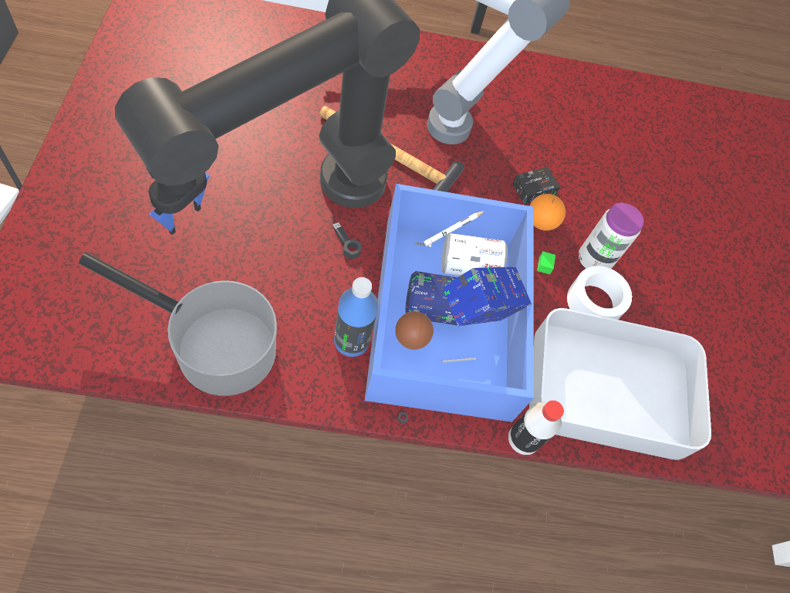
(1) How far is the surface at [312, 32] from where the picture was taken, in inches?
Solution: Roughly 38.6 inches.
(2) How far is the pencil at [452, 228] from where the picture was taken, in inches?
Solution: Roughly 48.0 inches.
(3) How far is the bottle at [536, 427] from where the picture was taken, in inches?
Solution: Roughly 41.2 inches.
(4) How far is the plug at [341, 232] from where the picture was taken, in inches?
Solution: Roughly 51.1 inches.
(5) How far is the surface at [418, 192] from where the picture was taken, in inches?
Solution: Roughly 48.4 inches.
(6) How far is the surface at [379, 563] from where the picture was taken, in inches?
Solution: Roughly 62.7 inches.
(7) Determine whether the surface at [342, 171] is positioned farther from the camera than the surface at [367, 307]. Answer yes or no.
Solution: Yes.
